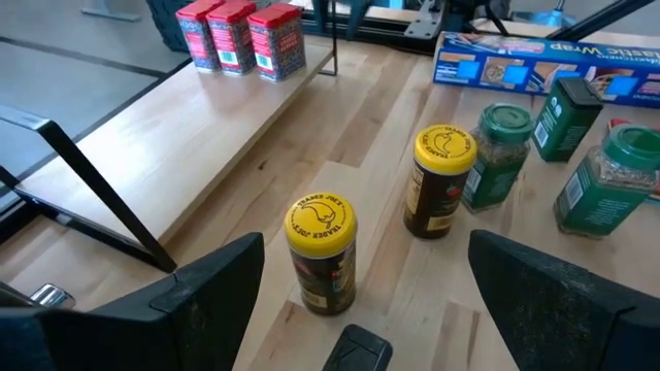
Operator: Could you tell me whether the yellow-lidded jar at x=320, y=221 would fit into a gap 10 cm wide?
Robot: yes
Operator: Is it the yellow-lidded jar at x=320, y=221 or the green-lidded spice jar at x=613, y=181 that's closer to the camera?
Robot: the yellow-lidded jar
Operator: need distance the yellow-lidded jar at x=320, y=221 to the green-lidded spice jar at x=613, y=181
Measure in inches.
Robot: 9.7 in
